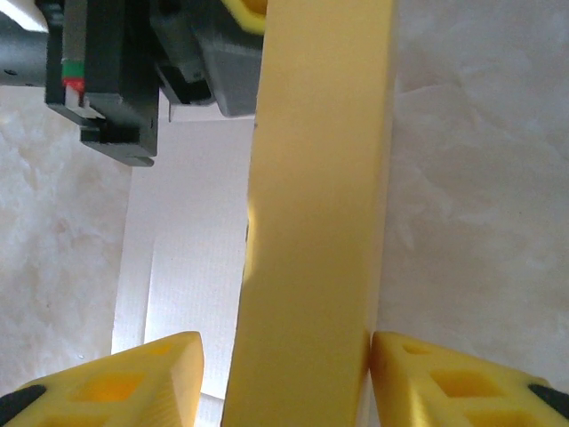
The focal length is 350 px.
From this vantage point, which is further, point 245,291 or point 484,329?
point 484,329

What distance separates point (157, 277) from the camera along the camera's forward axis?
0.26 metres

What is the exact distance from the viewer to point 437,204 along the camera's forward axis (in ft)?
0.63

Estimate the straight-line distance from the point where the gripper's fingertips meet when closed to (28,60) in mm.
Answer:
115

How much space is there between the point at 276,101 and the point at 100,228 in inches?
10.13

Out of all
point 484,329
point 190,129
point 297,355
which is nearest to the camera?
point 297,355

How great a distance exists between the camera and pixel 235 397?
73 mm

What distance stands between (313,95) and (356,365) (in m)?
0.06

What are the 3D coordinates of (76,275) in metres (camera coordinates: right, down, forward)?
(-0.176, 0.049, 0.292)

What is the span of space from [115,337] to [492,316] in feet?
0.85

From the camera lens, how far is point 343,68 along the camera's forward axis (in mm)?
76

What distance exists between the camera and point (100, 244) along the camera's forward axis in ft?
0.93

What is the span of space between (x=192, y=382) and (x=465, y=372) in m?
0.06

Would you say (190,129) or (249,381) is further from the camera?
(190,129)

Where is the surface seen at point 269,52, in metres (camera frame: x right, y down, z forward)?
(-0.003, -0.038, 0.080)

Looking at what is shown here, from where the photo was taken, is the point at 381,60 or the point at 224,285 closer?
the point at 381,60

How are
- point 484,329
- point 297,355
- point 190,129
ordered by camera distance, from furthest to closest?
point 190,129
point 484,329
point 297,355

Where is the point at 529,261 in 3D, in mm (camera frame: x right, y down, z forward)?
(123, 23, 175)

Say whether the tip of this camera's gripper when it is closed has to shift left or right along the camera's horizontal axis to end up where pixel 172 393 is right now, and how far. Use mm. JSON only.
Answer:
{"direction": "left", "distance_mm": 23}

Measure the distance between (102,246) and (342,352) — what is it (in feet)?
0.87

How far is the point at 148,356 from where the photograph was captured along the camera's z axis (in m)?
0.07

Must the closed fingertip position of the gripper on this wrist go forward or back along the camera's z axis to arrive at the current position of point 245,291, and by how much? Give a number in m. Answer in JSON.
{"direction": "back", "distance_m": 0.017}

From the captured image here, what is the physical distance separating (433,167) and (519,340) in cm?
9.8

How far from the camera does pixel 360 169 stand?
7.4 centimetres

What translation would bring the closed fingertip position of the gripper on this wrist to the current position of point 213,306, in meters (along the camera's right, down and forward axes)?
(-0.049, 0.026, 0.147)

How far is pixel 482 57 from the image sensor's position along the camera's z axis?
0.621ft

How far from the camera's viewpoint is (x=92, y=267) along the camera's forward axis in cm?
28.5
